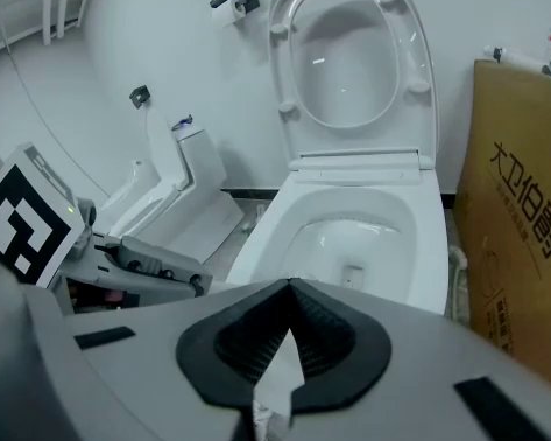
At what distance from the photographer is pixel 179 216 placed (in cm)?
82.8

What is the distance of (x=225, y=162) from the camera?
1.175 metres

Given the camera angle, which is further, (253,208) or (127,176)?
(127,176)

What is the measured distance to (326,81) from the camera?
13.41 inches

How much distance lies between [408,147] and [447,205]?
2.067 ft

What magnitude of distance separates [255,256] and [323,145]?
0.318m

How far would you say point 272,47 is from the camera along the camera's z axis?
30.3cm

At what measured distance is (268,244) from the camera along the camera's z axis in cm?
34.6

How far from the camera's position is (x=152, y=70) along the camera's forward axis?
0.854m

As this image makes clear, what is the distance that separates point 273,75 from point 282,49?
6.8 centimetres

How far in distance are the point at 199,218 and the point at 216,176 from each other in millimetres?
252

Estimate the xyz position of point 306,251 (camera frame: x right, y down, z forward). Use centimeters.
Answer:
(8.4, 8.4, 47.1)

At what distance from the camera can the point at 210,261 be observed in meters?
1.019

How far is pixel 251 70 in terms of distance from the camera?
2.057 feet

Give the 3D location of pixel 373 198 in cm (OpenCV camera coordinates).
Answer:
(22.3, -4.5, 36.3)

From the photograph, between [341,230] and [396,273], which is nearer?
[396,273]

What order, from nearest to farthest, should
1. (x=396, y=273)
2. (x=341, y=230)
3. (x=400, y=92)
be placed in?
(x=400, y=92) < (x=396, y=273) < (x=341, y=230)

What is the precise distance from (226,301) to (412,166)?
0.421m

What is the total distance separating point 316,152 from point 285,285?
1.351ft

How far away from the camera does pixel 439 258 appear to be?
0.191 meters

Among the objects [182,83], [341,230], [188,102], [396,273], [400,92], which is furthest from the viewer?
[188,102]

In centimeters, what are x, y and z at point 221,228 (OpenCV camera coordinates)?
(-33.2, 5.1, 108.3)

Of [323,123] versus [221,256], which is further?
[221,256]
